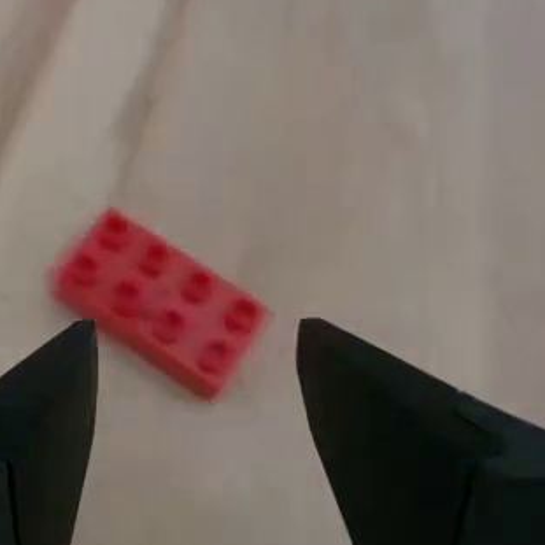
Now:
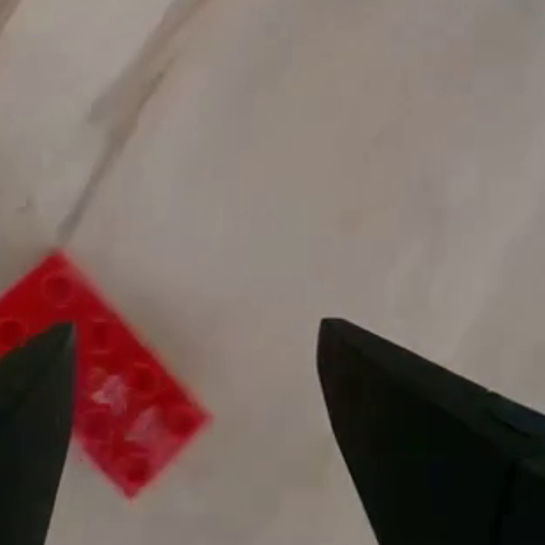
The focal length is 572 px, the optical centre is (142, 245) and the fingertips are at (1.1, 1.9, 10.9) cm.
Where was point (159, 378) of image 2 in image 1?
[212, 287]
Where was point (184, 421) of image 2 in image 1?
[246, 320]
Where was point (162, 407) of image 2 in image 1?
[222, 310]
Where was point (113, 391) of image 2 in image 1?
[176, 302]
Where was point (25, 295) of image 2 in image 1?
[91, 242]
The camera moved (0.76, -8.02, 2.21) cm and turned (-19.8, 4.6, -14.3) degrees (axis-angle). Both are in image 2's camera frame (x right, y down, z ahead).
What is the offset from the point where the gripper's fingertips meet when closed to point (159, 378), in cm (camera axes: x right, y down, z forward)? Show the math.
In image 1: (212, 287)
Lens distortion: small
Without the rotation = (212, 287) rotated by (19.8, -4.6, 14.3) degrees = (180, 99)
Disparity in y = 99 − 378 = -279 px
Pixels from centre = 99 − 245 = -146 px
Depth = (focal length × move down − pixels from centre × move ahead) / disparity = (572 × (-8.02) − (-146) × 2.21) / (-279) = (-4587.44 − (-322.66)) / (-279) = -4264.78 / (-279) = 15.3 cm
Right of the camera = (x − centre x) × depth / focal length = (159 − 142) × 15.3 / 572 = 0.5 cm
Down from the camera = (y − centre y) × depth / focal length = (378 − 245) × 15.3 / 572 = 3.6 cm
Offset = (right, down, depth) − fingertips = (0.5, 3.6, 15.3) − (1.1, 1.9, 10.9) = (-0.6, 1.7, 4.4) cm
Is that point where the fingertips would close? no
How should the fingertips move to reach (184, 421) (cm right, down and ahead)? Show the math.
In image 1: (246, 320)
Lens distortion: small
Without the rotation = (246, 320) rotated by (19.8, -4.6, 14.3) degrees = (203, 140)
Disparity in y = 140 − 421 = -281 px
Pixels from centre = 140 − 245 = -105 px
Depth = (focal length × move down − pixels from centre × move ahead) / disparity = (572 × (-8.02) − (-105) × 2.21) / (-281) = (-4587.44 − (-232.05)) / (-281) = -4355.39 / (-281) = 15.5 cm
Right of the camera = (x − centre x) × depth / focal length = (184 − 142) × 15.5 / 572 = 1.1 cm
Down from the camera = (y − centre y) × depth / focal length = (421 − 245) × 15.5 / 572 = 4.8 cm
Offset = (right, down, depth) − fingertips = (1.1, 4.8, 15.5) − (1.1, 1.9, 10.9) = (0.0, 2.9, 4.6) cm
Is that point where the fingertips would close? no
